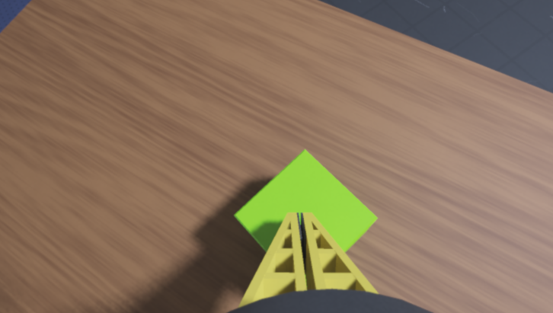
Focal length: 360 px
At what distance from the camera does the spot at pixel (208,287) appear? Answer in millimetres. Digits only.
222
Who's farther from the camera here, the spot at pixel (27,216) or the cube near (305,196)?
spot at pixel (27,216)
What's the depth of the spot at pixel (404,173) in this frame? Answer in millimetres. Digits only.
231
